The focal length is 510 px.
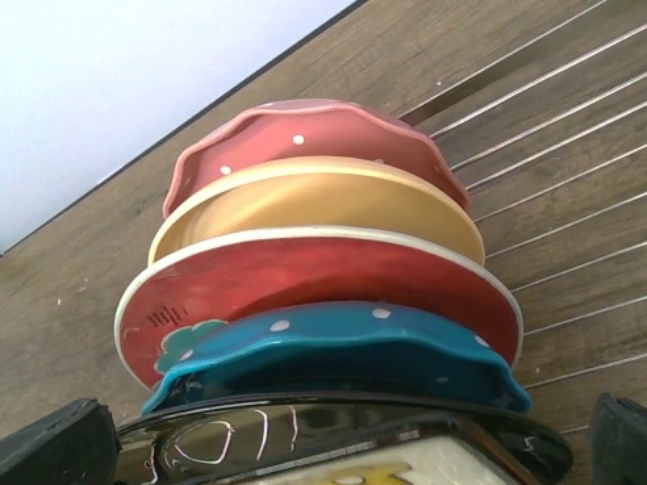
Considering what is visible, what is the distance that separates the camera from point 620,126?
350mm

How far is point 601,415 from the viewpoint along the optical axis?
0.291ft

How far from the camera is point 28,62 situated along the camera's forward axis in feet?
2.038

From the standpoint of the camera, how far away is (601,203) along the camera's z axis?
339 millimetres

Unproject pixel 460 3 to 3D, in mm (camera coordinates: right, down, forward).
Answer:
(131, -228, 482)

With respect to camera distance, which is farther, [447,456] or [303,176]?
[303,176]

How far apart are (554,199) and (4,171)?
0.759 m

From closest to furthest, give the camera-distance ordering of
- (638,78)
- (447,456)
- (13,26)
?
(447,456), (638,78), (13,26)

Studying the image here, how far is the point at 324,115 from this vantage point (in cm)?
27.9

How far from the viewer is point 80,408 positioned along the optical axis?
88 mm

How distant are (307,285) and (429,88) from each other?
0.942 ft

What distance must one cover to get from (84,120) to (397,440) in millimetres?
699

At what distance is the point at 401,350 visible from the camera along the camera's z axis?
0.206m

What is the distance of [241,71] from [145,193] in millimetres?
207

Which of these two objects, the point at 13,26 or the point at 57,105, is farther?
the point at 57,105

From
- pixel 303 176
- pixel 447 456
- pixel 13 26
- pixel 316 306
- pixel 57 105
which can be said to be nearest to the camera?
pixel 447 456

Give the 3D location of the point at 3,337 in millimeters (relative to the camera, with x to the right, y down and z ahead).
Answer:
(-486, 144, 792)

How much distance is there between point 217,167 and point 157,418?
0.549ft

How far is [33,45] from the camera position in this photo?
0.604 metres

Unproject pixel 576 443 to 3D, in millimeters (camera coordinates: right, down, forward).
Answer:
(151, 120, 298)

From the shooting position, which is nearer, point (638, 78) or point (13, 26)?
point (638, 78)

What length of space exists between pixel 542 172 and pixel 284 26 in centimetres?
38.6

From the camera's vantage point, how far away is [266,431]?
0.181 m
